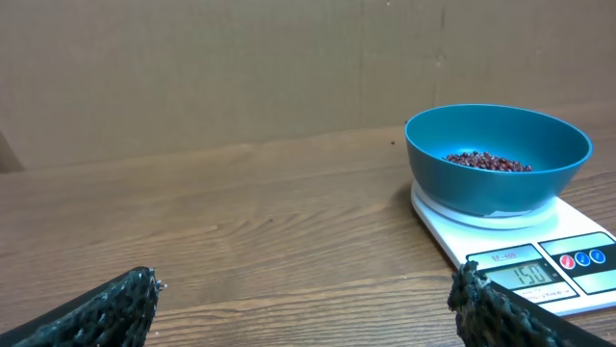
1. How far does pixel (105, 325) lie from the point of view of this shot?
7.4 centimeters
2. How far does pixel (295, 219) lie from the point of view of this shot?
39.4 centimeters
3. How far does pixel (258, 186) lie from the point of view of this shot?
46.9 centimeters
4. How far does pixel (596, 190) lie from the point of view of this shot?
38.8 centimeters
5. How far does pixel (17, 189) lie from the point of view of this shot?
53.2 centimeters
